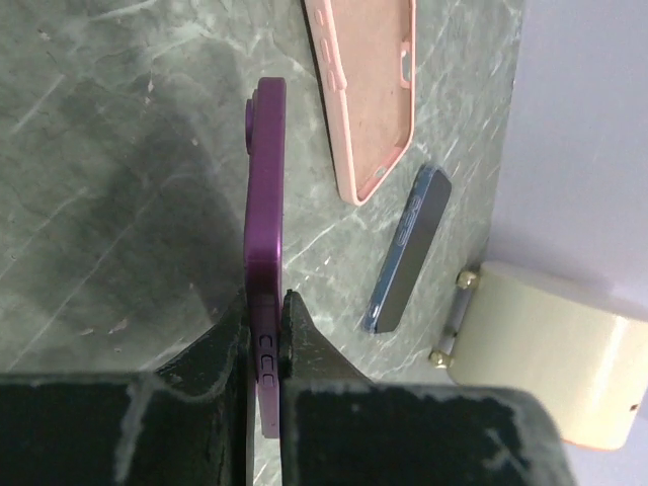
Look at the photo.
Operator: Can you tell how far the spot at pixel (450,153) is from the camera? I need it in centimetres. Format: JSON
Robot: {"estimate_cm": 41.5}
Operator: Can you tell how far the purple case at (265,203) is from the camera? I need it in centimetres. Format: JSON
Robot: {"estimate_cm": 9.8}
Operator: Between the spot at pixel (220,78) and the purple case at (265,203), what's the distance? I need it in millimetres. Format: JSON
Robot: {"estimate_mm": 80}
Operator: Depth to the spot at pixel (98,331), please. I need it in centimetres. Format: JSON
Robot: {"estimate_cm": 14.5}
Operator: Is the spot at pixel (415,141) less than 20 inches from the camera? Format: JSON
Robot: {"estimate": true}
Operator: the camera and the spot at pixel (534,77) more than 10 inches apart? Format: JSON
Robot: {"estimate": true}
